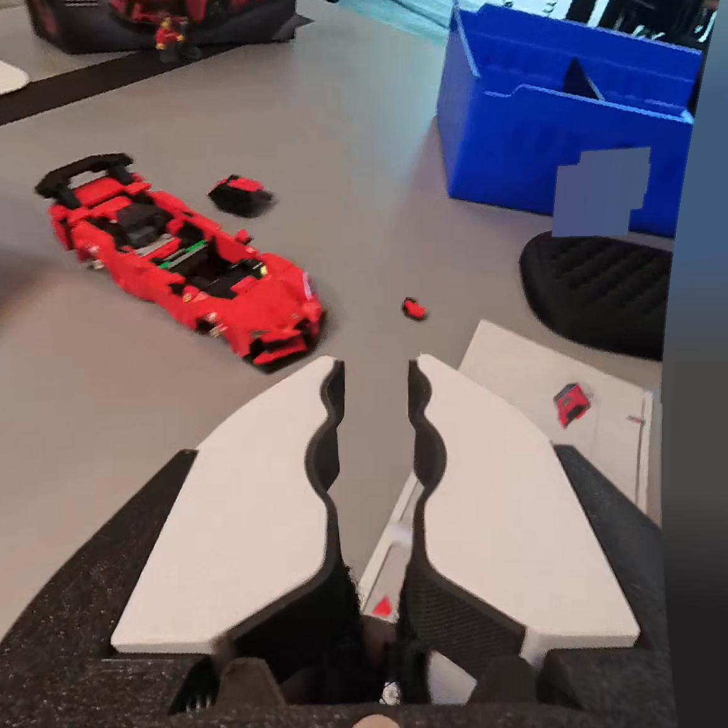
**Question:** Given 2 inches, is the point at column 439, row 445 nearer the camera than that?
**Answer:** No.

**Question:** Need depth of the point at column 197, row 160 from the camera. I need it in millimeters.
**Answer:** Roughly 435 millimeters from the viewpoint.

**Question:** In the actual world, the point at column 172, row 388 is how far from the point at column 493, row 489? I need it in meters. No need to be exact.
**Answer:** approx 0.23 meters

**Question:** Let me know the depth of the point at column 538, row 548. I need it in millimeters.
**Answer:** I'd estimate 72 millimeters.

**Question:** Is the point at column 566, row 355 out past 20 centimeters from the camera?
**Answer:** Yes.

